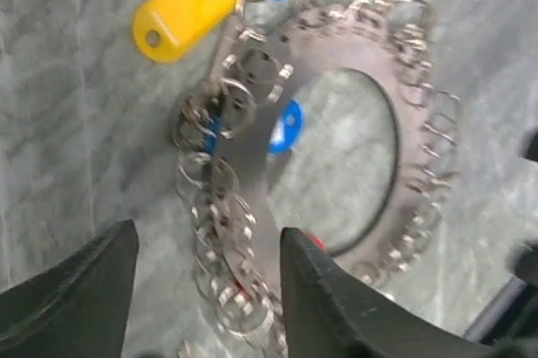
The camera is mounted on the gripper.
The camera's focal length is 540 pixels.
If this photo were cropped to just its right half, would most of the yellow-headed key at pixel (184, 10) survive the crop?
No

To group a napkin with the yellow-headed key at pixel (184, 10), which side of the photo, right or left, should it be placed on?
Left

